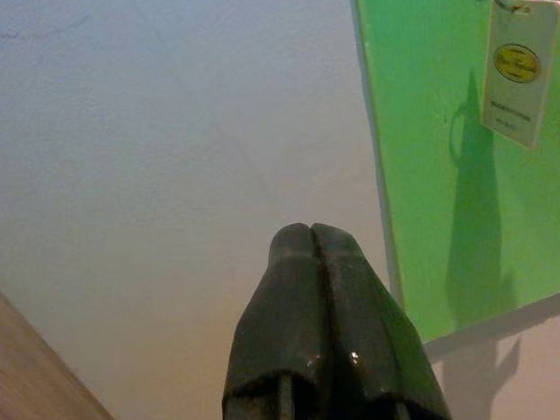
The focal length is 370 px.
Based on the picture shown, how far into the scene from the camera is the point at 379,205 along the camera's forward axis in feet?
0.950

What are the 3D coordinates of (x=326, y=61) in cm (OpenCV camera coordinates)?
(3.1, -9.8, 23.9)

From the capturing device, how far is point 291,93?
244 millimetres

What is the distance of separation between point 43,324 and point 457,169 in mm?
345

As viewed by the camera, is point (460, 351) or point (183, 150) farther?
point (460, 351)

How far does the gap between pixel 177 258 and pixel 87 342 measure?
107 millimetres

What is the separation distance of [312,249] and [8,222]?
0.252 metres

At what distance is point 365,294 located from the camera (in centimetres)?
6.6

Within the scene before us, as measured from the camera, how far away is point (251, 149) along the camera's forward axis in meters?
0.256

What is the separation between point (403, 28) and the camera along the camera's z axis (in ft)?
0.768

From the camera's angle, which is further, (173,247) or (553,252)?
(553,252)

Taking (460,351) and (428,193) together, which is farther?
(460,351)

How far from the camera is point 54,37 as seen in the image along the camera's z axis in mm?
207

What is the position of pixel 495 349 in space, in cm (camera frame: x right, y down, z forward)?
(23.8, 15.4, 39.4)

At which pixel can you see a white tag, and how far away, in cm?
(517,68), 23.1 cm

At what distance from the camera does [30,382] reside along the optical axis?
287mm

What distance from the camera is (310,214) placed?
0.284 m

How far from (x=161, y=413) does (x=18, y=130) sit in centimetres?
27.2
